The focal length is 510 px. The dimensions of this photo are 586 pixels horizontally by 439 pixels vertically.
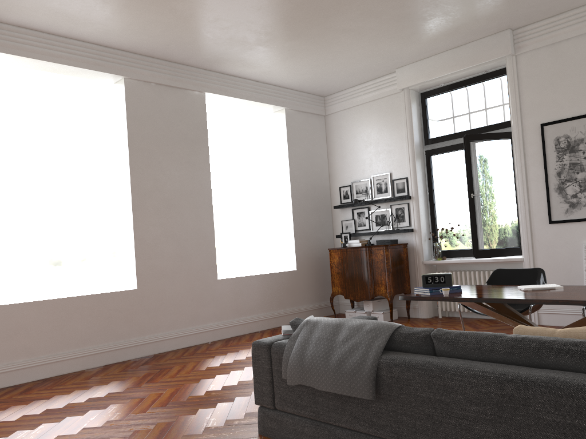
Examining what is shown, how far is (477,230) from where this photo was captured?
711 cm

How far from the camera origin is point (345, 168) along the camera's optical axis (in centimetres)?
908

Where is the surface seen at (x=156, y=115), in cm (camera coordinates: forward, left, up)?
(695, 187, 158)

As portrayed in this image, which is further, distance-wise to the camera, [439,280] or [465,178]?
[465,178]

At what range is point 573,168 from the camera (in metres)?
6.41

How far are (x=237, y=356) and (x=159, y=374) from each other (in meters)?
1.00

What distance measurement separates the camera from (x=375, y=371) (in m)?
2.76

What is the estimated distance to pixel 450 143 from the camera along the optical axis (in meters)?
7.91

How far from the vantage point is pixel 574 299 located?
3713 mm

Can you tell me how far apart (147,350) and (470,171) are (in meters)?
5.01

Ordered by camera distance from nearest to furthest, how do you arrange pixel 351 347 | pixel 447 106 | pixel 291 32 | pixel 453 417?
pixel 453 417, pixel 351 347, pixel 291 32, pixel 447 106

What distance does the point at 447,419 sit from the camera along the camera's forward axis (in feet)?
8.17

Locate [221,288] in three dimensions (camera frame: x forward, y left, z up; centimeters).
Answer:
(749, 106, -85)

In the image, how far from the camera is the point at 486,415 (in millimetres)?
2349

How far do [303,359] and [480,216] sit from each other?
483cm

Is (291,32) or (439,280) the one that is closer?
(439,280)

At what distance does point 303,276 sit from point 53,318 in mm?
4106

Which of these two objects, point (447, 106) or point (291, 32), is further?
point (447, 106)

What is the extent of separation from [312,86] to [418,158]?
219 cm

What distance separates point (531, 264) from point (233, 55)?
4.96m

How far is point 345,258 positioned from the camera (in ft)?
27.0

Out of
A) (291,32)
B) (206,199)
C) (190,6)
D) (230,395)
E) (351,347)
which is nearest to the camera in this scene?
(351,347)

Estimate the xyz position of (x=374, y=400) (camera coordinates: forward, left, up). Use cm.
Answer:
(281, -45, -94)
